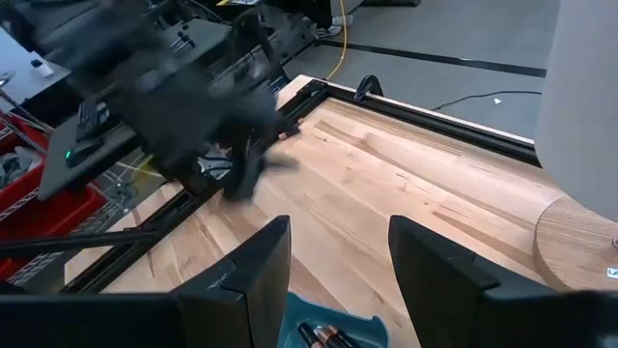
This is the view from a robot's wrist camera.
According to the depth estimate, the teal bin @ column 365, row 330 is 36.2cm from the camera.
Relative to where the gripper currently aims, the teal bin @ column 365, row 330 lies 4.7cm right and 24.1cm down.
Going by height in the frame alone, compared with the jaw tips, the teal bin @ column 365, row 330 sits lower.
